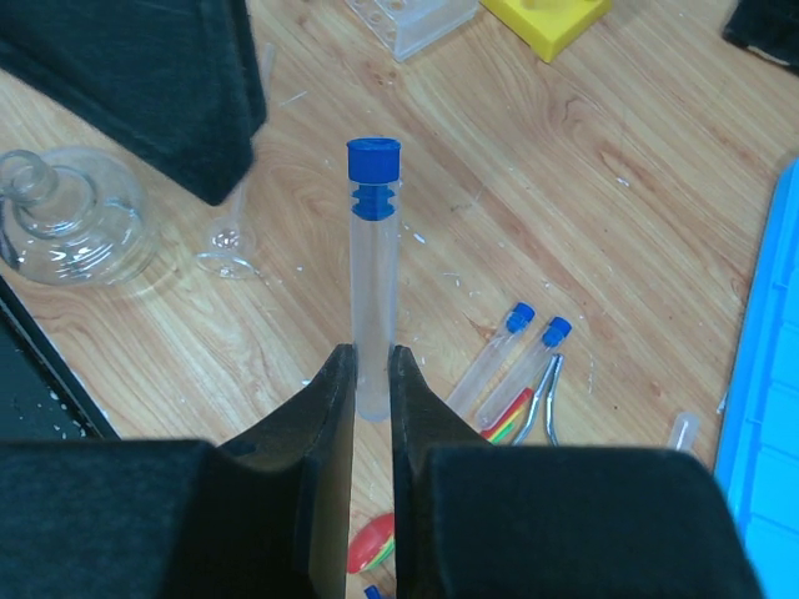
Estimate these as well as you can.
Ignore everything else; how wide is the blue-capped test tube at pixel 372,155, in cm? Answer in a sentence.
The blue-capped test tube at pixel 372,155 is roughly 1.2 centimetres across.
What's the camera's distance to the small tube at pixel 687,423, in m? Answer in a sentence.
The depth of the small tube at pixel 687,423 is 0.294 metres.
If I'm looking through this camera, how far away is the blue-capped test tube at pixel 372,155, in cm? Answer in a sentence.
The depth of the blue-capped test tube at pixel 372,155 is 11.2 centimetres.
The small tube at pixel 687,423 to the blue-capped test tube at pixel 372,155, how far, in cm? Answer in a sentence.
The straight-line distance between the small tube at pixel 687,423 and the blue-capped test tube at pixel 372,155 is 28.0 centimetres.
